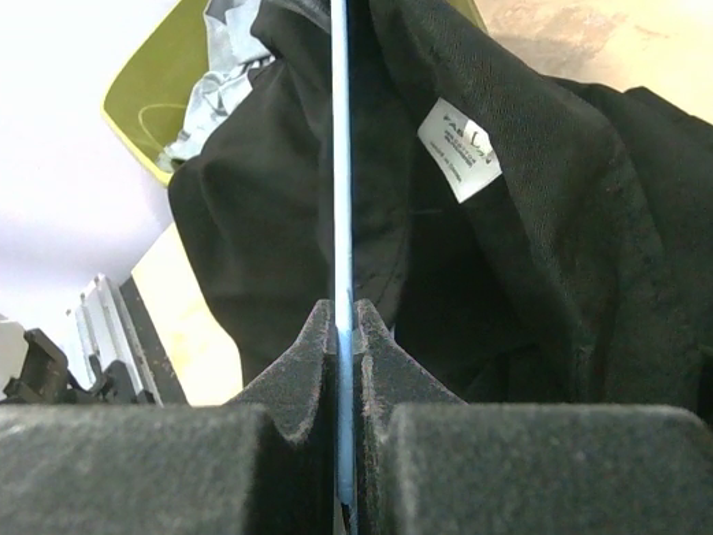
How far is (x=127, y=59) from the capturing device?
582 mm

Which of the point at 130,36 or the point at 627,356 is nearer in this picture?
the point at 627,356

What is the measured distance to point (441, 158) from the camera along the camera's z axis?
19.8 cm

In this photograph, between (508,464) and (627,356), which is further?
(627,356)

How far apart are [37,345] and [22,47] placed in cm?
34.7

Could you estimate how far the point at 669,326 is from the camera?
17.6 centimetres

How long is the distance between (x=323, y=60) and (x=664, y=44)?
12.29 inches

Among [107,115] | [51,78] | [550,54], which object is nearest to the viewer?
[550,54]

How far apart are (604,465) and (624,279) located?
16.5 centimetres

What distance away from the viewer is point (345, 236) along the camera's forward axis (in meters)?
0.128

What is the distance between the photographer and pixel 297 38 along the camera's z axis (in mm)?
193

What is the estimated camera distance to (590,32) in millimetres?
431

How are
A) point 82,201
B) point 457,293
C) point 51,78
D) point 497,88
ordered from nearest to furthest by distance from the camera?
point 497,88 < point 457,293 < point 51,78 < point 82,201

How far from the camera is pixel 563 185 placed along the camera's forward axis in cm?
16.9

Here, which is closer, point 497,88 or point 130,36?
point 497,88

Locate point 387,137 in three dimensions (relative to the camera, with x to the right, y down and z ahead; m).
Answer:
(0.011, -0.047, 0.192)

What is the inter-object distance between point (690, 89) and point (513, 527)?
0.404m

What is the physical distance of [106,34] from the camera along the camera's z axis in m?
0.604

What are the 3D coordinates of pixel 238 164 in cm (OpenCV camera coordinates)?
(-6.5, -5.7, 29.5)

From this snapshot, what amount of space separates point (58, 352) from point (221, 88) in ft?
1.028

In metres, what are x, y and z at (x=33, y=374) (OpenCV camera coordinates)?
(-0.256, 0.084, 0.420)

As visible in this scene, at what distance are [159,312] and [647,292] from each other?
540mm

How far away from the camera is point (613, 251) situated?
0.178 m
